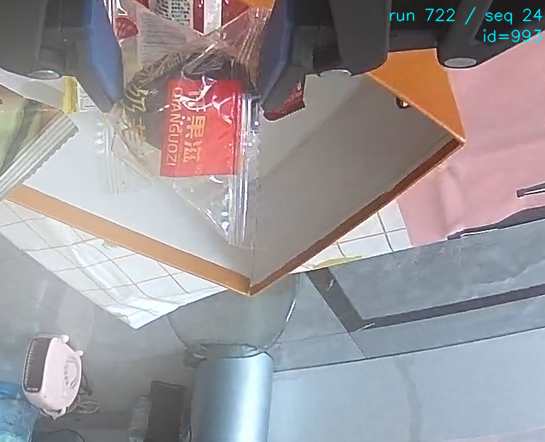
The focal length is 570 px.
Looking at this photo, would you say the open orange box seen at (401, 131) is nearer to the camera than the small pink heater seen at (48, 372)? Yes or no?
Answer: Yes.
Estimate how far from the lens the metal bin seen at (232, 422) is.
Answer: Around 5.3 feet.
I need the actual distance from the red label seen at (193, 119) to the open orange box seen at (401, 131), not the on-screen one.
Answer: Around 0.7 feet.
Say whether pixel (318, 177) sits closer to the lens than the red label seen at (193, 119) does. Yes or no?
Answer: No.
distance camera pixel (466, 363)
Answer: Around 5.3 feet.
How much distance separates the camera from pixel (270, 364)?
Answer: Around 5.9 feet.
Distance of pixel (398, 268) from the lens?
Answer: Around 4.5 feet.
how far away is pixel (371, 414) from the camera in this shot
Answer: Around 5.5 feet.
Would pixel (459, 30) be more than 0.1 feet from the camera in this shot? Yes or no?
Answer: Yes.
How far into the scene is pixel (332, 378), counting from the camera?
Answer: Around 5.9 feet.
